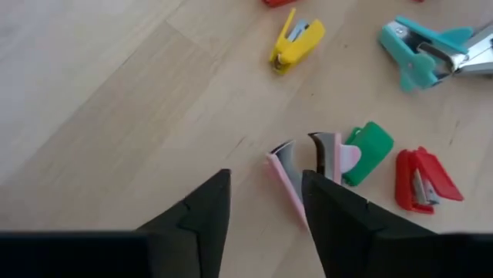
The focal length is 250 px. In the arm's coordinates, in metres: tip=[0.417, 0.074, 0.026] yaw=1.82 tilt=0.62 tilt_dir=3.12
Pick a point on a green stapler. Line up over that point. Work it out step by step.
Green stapler: pixel (367, 150)
Going straight down, the gripper lands at: (251, 184)
Error right in the image ~ 0.064 m
Error up in the image ~ 0.019 m
Image right, in the arm's axes = (cos(yaw), sin(yaw)) = (cos(1.82), sin(1.82)) = (-0.247, 0.969)
Image up, in the arm's axes = (-sin(yaw), cos(yaw)) = (-0.969, -0.247)
Move = error right * image right + error up * image up = 0.064 * (-0.247, 0.969) + 0.019 * (-0.969, -0.247) = (-0.034, 0.057) m
New position = tip + move = (0.417, 0.074) + (-0.034, 0.057) = (0.383, 0.131) m
Distance to move = sqrt((-0.034)**2 + 0.057**2) = 0.066 m
Lined up to begin with (within 0.02 m)? 0.066 >= 0.02, so no
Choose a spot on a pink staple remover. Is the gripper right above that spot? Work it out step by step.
Pink staple remover: pixel (289, 167)
Going straight down, the gripper lands at: (251, 184)
Error right in the image ~ 0.021 m
Error up in the image ~ 0.009 m
Image right, in the arm's axes = (cos(yaw), sin(yaw)) = (cos(1.82), sin(1.82)) = (-0.247, 0.969)
Image up, in the arm's axes = (-sin(yaw), cos(yaw)) = (-0.969, -0.247)
Move = error right * image right + error up * image up = 0.021 * (-0.247, 0.969) + 0.009 * (-0.969, -0.247) = (-0.014, 0.018) m
New position = tip + move = (0.417, 0.074) + (-0.014, 0.018) = (0.403, 0.092) m
Distance to move = sqrt((-0.014)**2 + 0.018**2) = 0.023 m
Lined up (within 0.02 m)? 0.023 >= 0.02, so no
